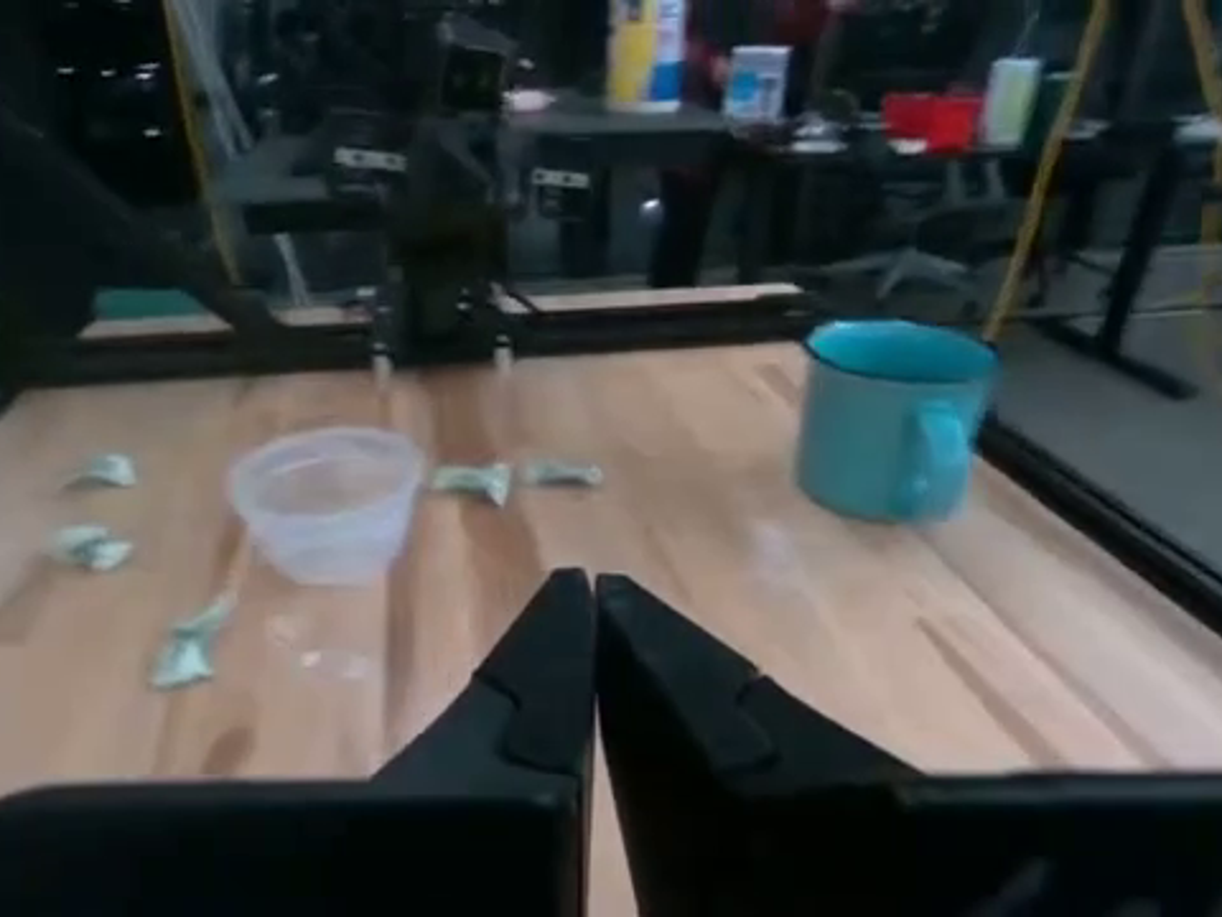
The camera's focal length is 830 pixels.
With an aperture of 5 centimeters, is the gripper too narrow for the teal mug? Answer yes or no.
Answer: Yes.
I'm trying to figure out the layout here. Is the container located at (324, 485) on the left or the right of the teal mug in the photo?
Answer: Left.
